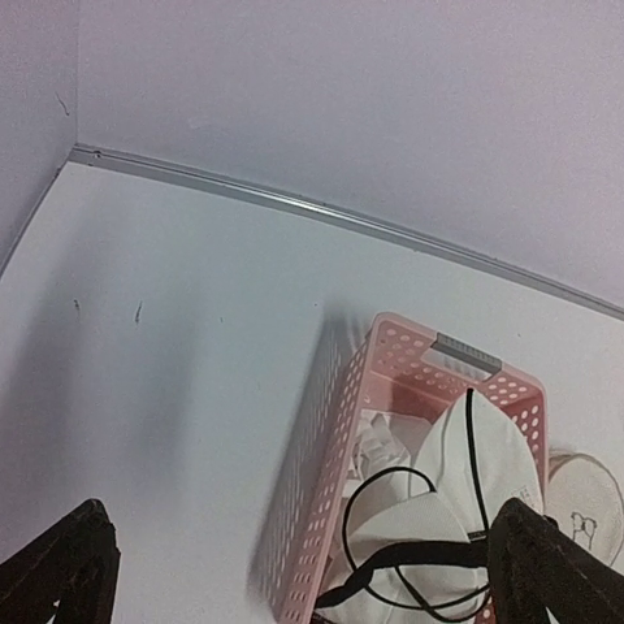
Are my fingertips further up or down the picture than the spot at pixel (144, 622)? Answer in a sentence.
In the picture, the fingertips appear further up.
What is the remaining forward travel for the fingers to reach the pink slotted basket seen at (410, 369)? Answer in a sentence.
To be level with the pink slotted basket seen at (410, 369), the gripper must still advance 0.307 meters.
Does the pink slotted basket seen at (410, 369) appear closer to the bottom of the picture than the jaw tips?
No.
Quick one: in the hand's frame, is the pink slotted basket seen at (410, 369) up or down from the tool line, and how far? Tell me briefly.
It's 0.160 meters down in the gripper's frame.
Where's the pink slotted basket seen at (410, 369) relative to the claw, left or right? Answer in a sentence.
To reach the pink slotted basket seen at (410, 369), the hand has to go right.
